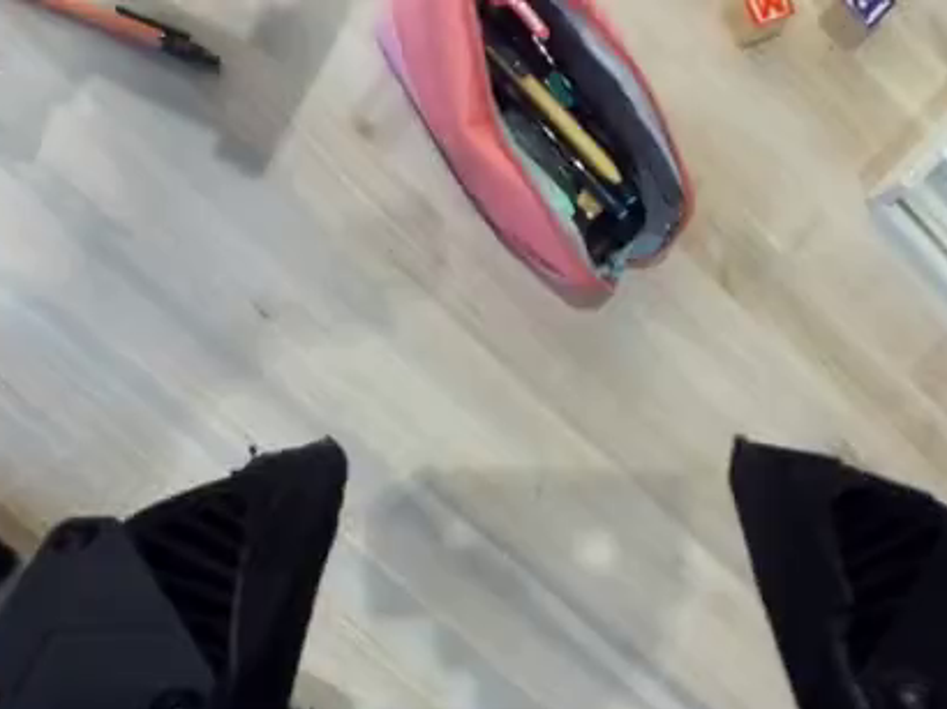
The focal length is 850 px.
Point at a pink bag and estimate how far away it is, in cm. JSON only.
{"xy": [446, 68], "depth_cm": 46.7}
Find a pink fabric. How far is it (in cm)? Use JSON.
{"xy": [539, 243], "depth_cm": 50.1}
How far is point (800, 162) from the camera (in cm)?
57.2
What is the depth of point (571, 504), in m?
0.543
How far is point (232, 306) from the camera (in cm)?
51.2
